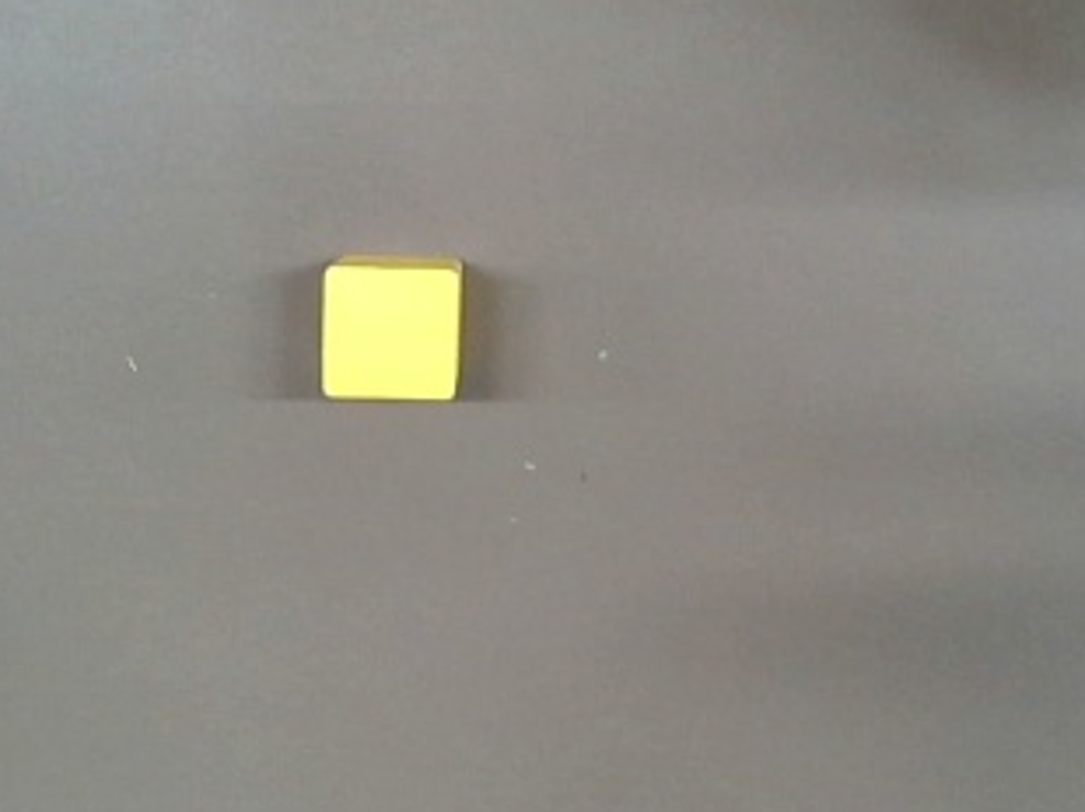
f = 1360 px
Question: What's the grasp width for the yellow block at (386, 306) (cm)? No need to be exact. Leave out the unit.
Answer: 5

